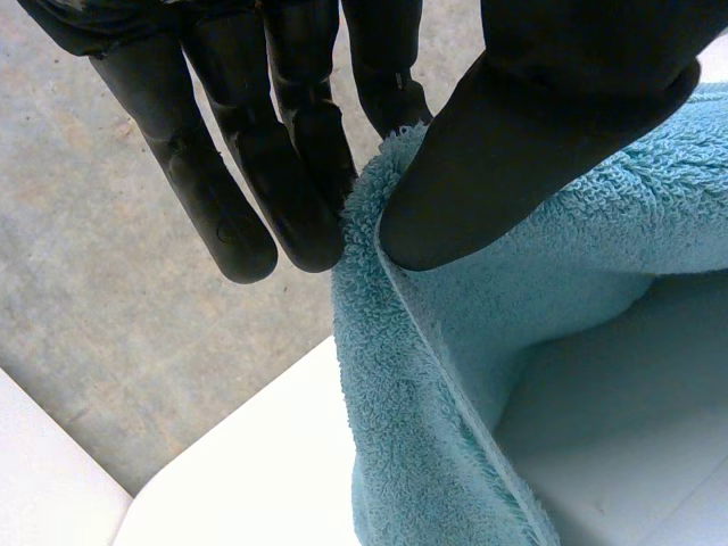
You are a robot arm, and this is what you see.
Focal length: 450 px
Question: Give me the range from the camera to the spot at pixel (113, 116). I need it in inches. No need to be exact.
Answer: approx. 24 inches

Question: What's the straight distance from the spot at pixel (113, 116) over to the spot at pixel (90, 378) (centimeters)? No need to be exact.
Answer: approx. 36 centimeters

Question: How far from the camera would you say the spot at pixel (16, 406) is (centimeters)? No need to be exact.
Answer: approx. 56 centimeters

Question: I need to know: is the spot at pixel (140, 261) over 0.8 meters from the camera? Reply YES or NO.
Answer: NO

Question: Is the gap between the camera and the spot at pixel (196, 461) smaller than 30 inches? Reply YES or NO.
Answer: YES

